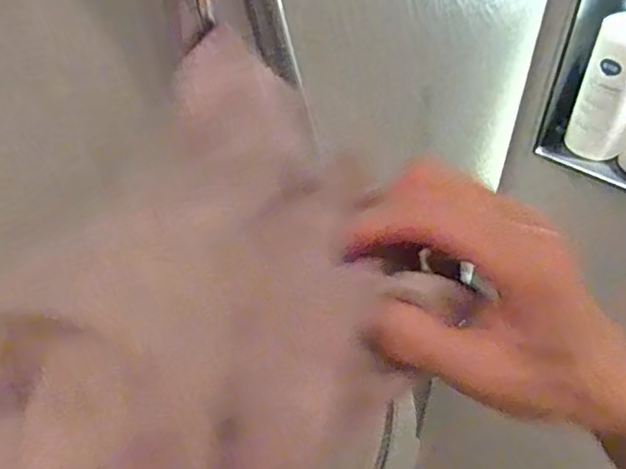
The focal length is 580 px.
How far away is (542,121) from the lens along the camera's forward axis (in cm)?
67.7

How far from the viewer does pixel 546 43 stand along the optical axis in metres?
0.617

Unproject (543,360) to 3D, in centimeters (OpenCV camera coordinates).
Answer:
(8.4, 4.5, 19.7)

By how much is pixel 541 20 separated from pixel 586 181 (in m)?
0.185

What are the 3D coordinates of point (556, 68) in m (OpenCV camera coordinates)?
(0.267, -0.175, 0.634)

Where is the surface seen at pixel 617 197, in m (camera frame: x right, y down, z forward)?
(0.352, -0.041, 0.643)

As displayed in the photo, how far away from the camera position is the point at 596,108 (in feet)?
2.119

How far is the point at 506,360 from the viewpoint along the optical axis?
0.650ft

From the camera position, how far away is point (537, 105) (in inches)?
26.20

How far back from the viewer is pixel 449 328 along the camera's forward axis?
0.655 ft

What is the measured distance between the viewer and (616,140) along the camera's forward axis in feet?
2.141

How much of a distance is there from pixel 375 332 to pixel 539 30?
51.4 centimetres

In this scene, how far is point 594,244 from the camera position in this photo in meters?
0.697

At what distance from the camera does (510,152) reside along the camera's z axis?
0.705 m
